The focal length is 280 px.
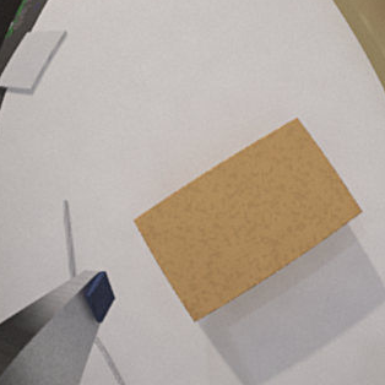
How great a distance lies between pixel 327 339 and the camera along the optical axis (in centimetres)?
15.0

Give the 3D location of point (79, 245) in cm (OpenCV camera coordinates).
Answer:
(-8.8, 3.9, 19.8)

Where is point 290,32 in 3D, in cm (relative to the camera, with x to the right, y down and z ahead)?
(7.5, -13.7, 19.8)

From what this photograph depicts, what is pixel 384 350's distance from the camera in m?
0.138

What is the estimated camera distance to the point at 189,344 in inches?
6.65

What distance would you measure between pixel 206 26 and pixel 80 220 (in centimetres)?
18.9

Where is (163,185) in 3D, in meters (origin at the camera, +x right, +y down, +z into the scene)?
(-0.020, -0.005, 0.192)

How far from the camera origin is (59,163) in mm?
216

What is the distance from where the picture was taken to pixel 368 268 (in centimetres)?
15.3

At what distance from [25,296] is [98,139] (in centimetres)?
14.8

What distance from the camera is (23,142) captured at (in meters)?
0.231

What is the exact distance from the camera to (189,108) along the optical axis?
0.656ft

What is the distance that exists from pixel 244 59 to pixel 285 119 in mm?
62

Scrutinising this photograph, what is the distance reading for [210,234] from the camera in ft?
0.479

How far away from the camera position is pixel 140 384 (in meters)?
0.170
